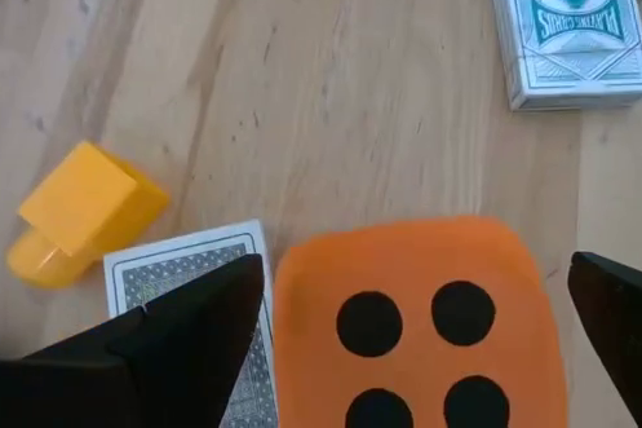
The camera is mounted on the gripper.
Operator: To move the yellow brick at 79,208 onto the spot of the orange dotted die at 420,318 by the shortest path, which way does it go in the image, right or left?
Options: right | left
Robot: right
Operator: With the camera turned upside down around its lens axis, which side of the yellow brick at 79,208 would the orange dotted die at 420,318 be on, right or left?
Options: right | left
Robot: left
Operator: If a robot cleared objects in order of distance from the camera, farthest first, would the yellow brick at 79,208 be cleared before the orange dotted die at 420,318?
Options: yes | no
Robot: yes
